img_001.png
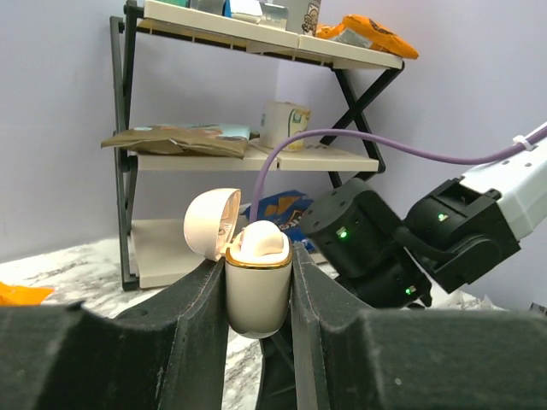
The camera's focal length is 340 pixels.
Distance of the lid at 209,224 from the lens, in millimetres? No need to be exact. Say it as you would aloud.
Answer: one hundred three millimetres
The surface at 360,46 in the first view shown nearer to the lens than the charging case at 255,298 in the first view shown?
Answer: no
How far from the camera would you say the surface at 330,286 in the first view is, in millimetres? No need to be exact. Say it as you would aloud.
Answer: ninety-three millimetres
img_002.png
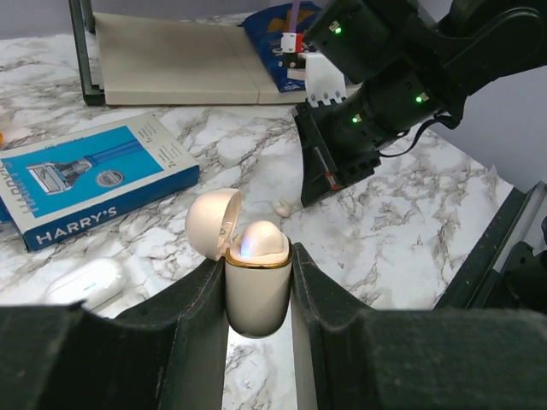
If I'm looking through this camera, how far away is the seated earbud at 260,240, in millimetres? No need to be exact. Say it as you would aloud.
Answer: one hundred ten millimetres
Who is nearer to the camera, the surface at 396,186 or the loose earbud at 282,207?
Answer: the loose earbud at 282,207
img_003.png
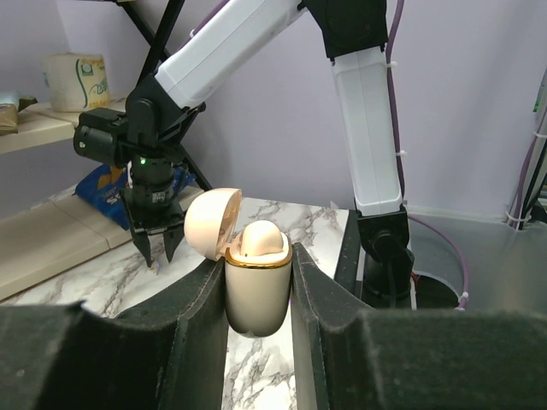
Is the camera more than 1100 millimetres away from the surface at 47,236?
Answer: no
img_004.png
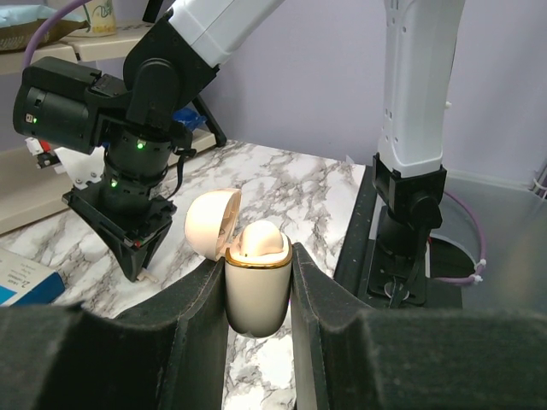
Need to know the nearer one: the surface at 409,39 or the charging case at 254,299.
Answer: the charging case at 254,299
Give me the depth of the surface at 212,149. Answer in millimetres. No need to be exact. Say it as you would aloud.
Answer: seven hundred twenty-eight millimetres
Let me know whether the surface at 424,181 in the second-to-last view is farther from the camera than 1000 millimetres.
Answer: no
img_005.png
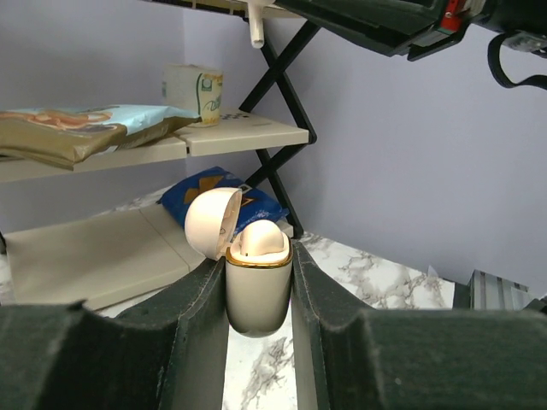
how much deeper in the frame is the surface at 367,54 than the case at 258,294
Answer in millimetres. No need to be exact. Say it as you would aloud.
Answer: five hundred nineteen millimetres
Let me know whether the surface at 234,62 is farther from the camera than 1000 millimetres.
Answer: no
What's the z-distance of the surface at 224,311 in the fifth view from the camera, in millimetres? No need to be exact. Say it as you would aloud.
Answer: seventy-six millimetres
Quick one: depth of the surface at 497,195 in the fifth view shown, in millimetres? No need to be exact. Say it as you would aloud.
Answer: five hundred eighty-six millimetres
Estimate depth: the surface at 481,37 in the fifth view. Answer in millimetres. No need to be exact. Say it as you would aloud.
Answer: five hundred twenty millimetres
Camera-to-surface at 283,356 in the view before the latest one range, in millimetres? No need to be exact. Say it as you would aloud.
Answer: three hundred fifty millimetres
